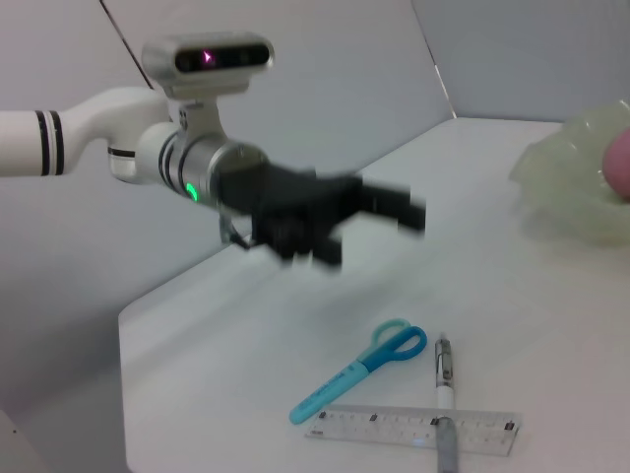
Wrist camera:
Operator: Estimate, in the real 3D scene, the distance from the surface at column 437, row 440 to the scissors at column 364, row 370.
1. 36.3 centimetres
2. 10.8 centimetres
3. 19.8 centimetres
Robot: 2.
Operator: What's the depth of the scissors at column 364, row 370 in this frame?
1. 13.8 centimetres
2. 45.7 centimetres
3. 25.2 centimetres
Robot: 2.
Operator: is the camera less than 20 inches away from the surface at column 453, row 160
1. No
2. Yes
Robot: 1.
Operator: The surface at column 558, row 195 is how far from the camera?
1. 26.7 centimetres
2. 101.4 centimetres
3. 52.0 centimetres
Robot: 3.
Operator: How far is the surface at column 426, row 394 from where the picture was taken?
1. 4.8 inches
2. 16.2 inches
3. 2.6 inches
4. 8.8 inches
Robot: 2.
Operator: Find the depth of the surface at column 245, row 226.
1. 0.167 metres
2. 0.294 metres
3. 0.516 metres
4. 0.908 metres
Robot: 4.
